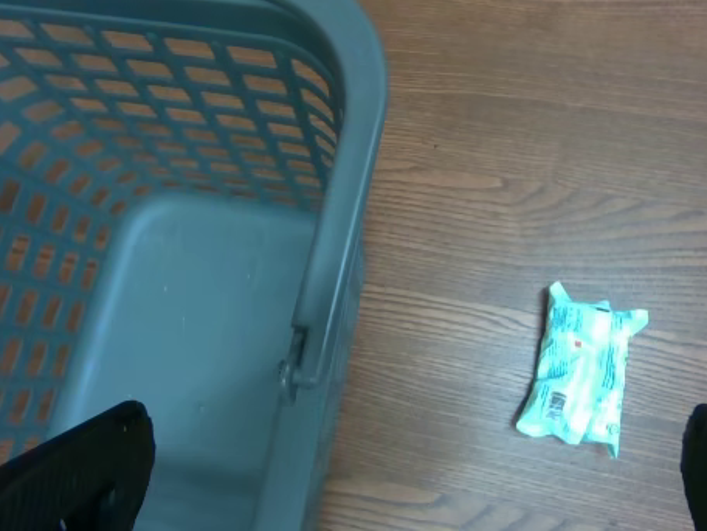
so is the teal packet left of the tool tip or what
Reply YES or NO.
NO.
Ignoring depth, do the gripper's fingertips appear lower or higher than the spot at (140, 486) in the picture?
Higher.
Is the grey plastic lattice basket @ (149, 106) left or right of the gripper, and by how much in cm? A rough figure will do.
left by 17
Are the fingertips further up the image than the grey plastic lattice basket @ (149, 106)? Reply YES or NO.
NO.
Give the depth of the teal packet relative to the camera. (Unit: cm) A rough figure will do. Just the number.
40
